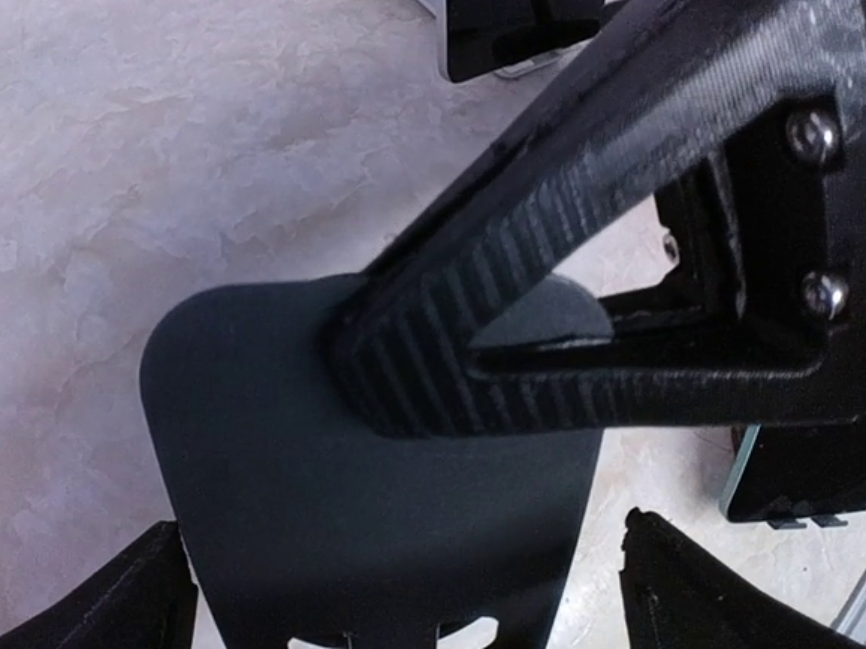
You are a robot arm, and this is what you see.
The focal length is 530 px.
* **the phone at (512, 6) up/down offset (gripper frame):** up by 11.5 cm
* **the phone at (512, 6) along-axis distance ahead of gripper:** 24.4 cm
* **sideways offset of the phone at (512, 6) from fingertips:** right by 6.3 cm
